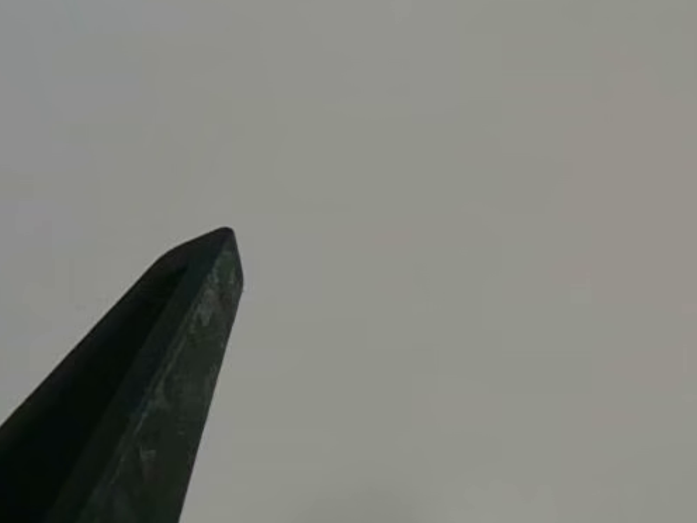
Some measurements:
Looking through the camera, the spot at pixel [544, 423] is about 31 cm away.
The depth of the spot at pixel [380, 304] is 35 cm.
Straight-line distance, the spot at pixel [471, 453] to the spot at pixel [652, 428]: 6 cm.
The spot at pixel [652, 428] sits 30 cm from the camera.
Relative to the camera, the spot at pixel [471, 453] sits at a depth of 31 cm.
The distance from the camera to the spot at pixel [690, 447] comes out to 30 cm.
The straight-line distance between the spot at pixel [339, 442] and the spot at pixel [380, 304] is 6 cm.
In this image, the depth of the spot at pixel [308, 317] is roughly 36 cm.
